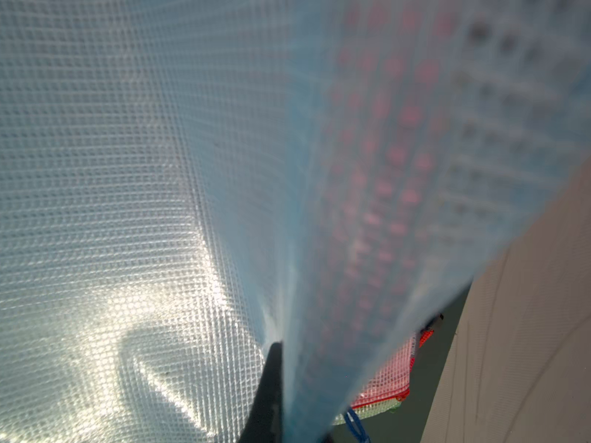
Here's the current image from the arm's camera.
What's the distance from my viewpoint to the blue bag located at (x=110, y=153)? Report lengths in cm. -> 8.2 centimetres
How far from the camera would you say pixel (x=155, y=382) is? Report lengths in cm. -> 10.9 centimetres
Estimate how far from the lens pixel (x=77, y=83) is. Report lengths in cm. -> 7.4 centimetres
